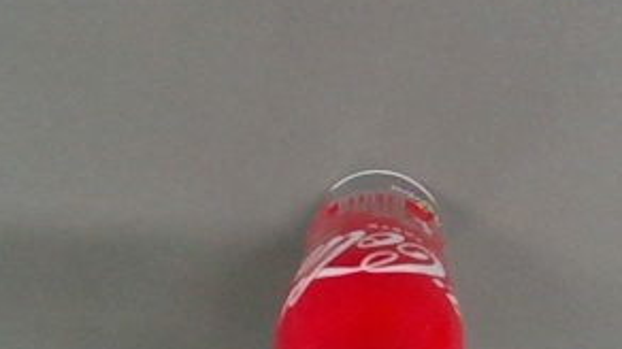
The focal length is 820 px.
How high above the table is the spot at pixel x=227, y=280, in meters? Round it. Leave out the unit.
0.00
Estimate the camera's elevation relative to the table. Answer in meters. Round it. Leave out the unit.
0.31
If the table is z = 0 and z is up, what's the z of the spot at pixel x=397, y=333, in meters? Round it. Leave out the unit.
0.13
